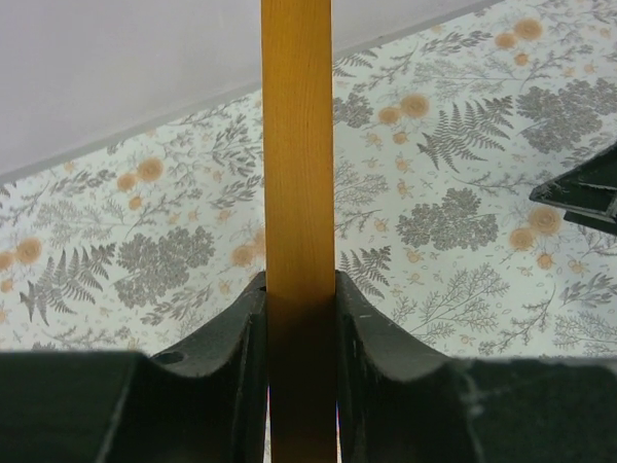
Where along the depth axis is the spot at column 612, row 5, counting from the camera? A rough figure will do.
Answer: 0.60 m
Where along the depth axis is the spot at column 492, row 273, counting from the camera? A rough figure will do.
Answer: 0.52 m
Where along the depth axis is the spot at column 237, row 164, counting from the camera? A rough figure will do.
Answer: 0.60 m
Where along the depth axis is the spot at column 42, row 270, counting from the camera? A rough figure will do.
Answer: 0.58 m
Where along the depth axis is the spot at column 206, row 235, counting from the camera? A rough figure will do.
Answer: 0.57 m
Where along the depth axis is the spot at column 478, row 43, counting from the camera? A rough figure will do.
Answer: 0.61 m
